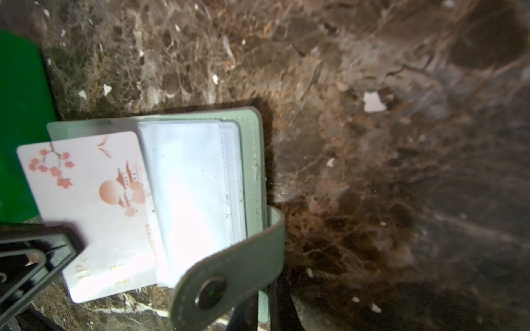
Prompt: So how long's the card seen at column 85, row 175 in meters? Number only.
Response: 0.090

